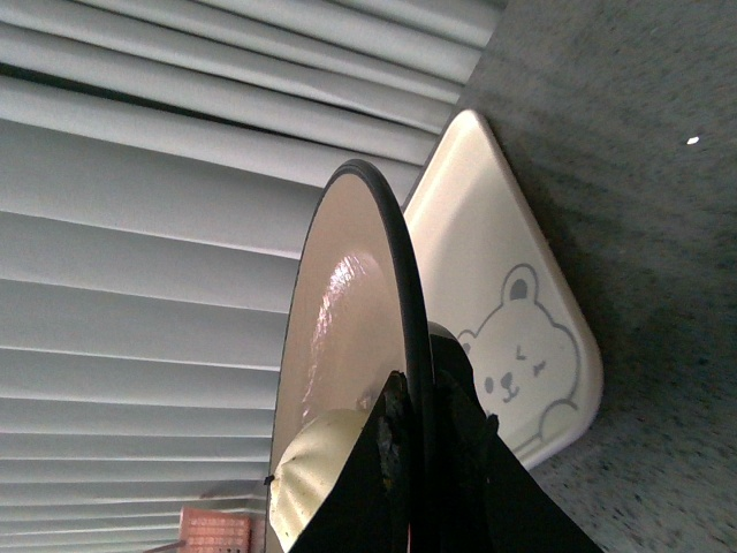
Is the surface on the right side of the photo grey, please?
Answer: Yes, it is a dark, speckled grey.
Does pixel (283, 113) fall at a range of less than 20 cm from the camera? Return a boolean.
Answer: false
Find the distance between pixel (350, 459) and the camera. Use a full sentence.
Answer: The distance from the camera to pixel (350, 459) comes out to 7.0 cm.
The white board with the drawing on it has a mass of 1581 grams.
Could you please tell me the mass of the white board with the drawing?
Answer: 1581 grams
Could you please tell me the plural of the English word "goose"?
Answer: Geese
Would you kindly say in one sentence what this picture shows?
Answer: It shows a close view from a gripper of a round, dark-rimmed object and a white board with a cartoon animal on it, set on a grey surface beside pale ridged material.
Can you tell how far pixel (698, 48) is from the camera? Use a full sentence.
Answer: Pixel (698, 48) is at a depth of 18.8 cm.
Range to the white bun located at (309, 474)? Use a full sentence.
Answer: The image puts the white bun located at (309, 474) at a depth of 15.2 cm.
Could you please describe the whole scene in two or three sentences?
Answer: A black gripper reaches over a round, shiny, pinkish-beige object with a dark rim, which has a pale, rounded item near its lower part. Behind it, a white board or tray with a bear drawing lies on a speckled dark grey surface. Pale grey ridged material fills the left side, and a reddish object is partly visible in the lower left corner.
